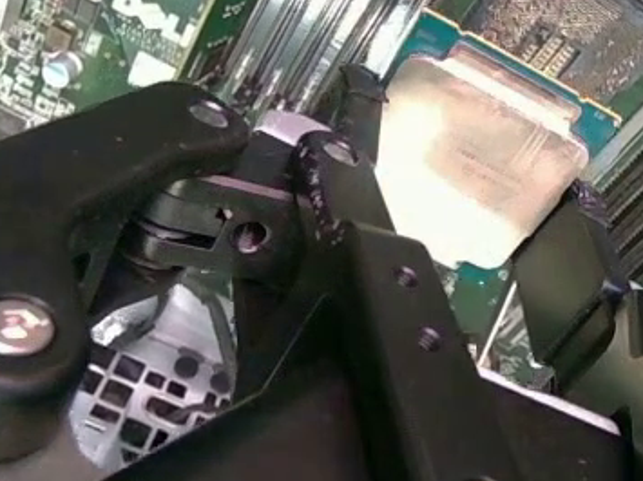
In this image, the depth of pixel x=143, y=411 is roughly 30.9 centimetres.
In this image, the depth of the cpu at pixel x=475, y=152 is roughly 13.8 centimetres.
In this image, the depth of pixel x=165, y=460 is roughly 6.4 centimetres.
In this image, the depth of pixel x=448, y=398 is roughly 7.1 centimetres.
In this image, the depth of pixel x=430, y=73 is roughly 12.9 centimetres.
